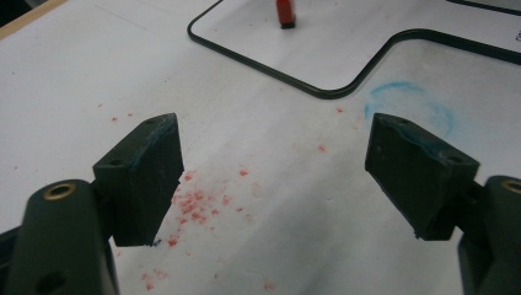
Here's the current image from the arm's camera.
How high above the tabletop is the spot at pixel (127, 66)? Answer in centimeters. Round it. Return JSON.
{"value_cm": 0}
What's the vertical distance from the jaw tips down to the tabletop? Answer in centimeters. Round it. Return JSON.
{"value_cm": 4}
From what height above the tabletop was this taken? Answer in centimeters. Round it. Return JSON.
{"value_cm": 13}
